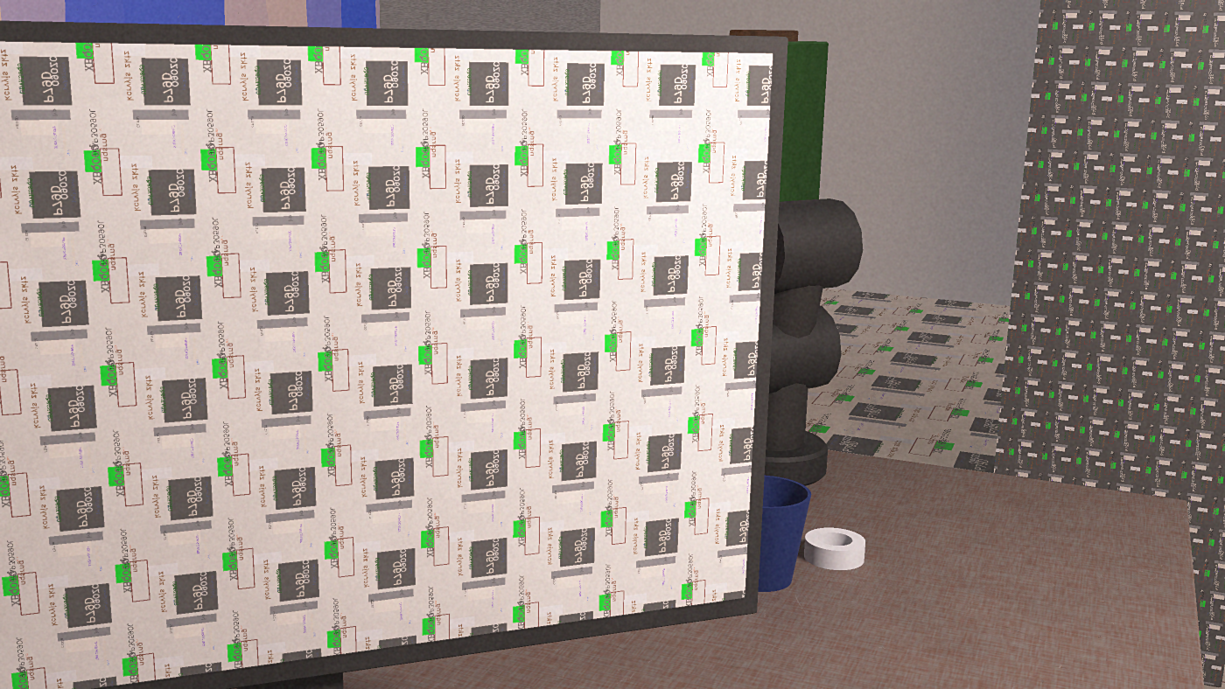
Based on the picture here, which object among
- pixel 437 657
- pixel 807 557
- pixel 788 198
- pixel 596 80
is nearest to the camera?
pixel 596 80

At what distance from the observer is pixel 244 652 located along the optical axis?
0.68m

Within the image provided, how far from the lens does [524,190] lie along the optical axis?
0.67m

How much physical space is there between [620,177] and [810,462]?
0.77 meters

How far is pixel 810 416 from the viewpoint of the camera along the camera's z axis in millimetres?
3868

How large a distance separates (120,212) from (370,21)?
1064mm

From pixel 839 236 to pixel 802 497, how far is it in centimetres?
31.4

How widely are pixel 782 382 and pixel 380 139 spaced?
0.81 meters

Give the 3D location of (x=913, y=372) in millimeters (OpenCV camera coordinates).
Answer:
(1021, 96, 4387)

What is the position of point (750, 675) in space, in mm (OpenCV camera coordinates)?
(105, 253, 989)

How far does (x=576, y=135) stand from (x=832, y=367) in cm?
78.5

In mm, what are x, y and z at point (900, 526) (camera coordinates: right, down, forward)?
(287, 182, 1291)

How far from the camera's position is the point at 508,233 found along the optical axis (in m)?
0.67

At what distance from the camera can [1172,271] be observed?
7.189ft

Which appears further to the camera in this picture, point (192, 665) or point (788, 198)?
point (788, 198)

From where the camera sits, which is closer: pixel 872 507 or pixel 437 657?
pixel 437 657

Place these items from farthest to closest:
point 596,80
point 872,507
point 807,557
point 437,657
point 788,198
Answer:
1. point 788,198
2. point 872,507
3. point 807,557
4. point 437,657
5. point 596,80

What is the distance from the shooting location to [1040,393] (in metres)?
2.32

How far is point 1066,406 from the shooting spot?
230.5 cm

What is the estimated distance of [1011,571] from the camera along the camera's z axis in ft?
3.91

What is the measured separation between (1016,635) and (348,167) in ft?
2.33

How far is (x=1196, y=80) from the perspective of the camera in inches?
83.26
